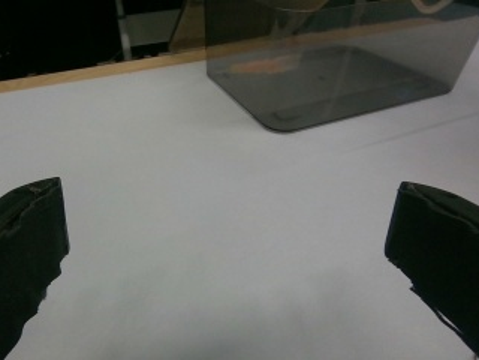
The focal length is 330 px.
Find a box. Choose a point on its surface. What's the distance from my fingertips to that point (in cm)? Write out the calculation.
Where the fingertips would meet: pixel (223, 202), depth ≈ 11.4 cm
Box: pixel (318, 62), depth ≈ 25.2 cm
Forward = object depth - fingertip depth = 25.2 - 11.4 = 13.8 cm
Right of the fingertips ≈ 8.5 cm
Down from the fingertips ≈ -9.9 cm
Distance = √(forward² + right² + down²) = √(13.8² + 8.5² + (-9.9)²) = 19.0 cm
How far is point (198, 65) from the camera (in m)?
0.417
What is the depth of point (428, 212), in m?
0.070
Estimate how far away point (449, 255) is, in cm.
6.6
